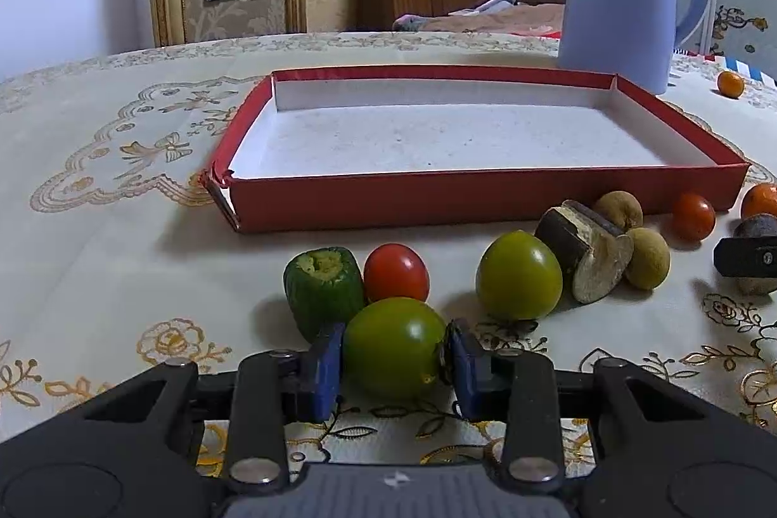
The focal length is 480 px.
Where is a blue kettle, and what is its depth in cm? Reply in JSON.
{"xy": [620, 25], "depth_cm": 47.0}
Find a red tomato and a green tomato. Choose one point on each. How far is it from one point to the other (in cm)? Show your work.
Red tomato: pixel (394, 271), depth ≈ 17.5 cm
Green tomato: pixel (394, 337), depth ≈ 13.3 cm
Offset across the image ≈ 1.4 cm
Depth offset = 17.5 − 13.3 = 4.2 cm
Total distance = √(offset across the image² + depth offset²) = √(1.4² + 4.2²) = 4.4 cm
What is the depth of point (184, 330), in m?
0.169
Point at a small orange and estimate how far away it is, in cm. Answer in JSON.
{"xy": [774, 200], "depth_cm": 22.0}
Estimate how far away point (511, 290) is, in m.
0.172
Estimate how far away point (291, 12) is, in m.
1.095
